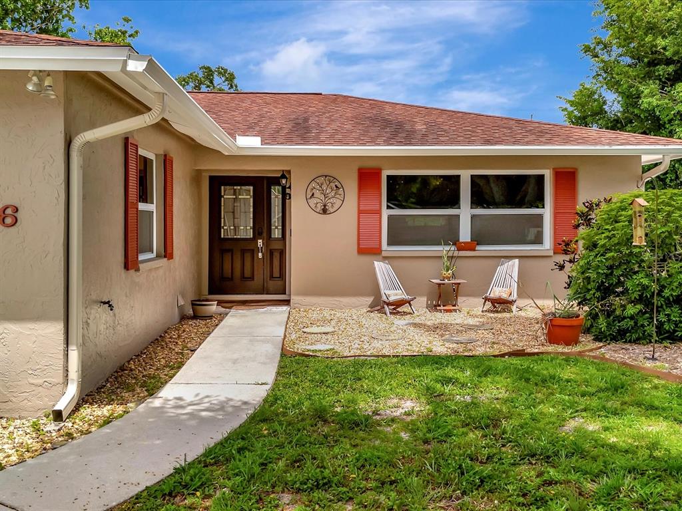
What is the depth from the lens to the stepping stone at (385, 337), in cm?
662.1
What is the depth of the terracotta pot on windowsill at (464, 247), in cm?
870.3
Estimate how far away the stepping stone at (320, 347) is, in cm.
596.1
